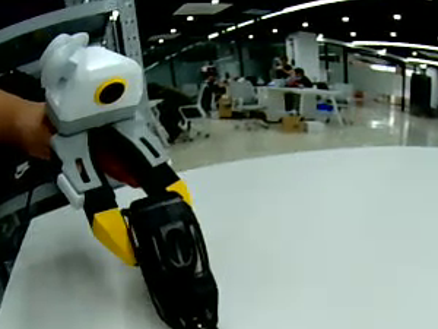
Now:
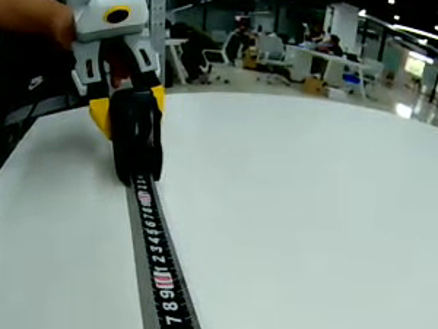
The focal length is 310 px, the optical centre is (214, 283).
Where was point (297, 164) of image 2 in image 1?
[355, 254]
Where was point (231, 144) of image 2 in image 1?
[272, 237]
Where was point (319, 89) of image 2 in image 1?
[297, 126]
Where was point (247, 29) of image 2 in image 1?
[216, 79]
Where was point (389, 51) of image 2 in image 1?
[352, 70]
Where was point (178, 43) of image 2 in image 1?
[154, 104]
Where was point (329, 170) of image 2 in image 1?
[389, 253]
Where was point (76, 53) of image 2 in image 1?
[60, 152]
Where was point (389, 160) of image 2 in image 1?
[430, 215]
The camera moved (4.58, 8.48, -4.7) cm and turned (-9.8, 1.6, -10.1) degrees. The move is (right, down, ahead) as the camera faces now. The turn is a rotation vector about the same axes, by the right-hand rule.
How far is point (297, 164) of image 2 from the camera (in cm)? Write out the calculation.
Same point in image 1: (355, 254)
Lens distortion: too large to triangulate
Estimated depth ≈ 33.3 cm
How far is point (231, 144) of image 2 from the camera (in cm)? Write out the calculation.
Same point in image 1: (272, 237)
Lens distortion: too large to triangulate
Estimated depth ≈ 37.0 cm
